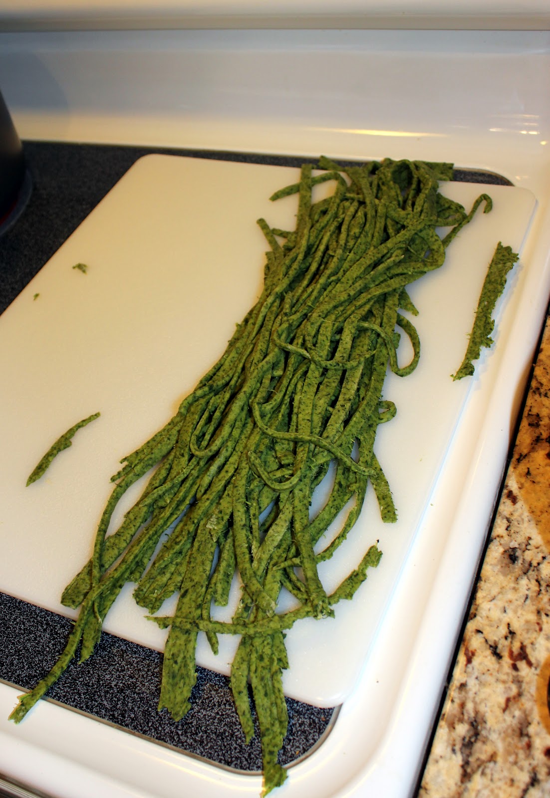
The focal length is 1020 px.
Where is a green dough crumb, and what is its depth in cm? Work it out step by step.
Pixel: (488, 308)
Endpoints: (460, 378), (507, 247)
Apparent size = sqrt((507 - 460)**2 + (378 - 247)**2) = 139 px
Real size ~ 9.5 cm
Distance = focal length * real size / apparent size = 1020 * 9.5 / 139 = 69.7 cm
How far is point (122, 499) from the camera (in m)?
0.643
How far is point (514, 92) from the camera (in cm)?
80.3
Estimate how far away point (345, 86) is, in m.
0.852
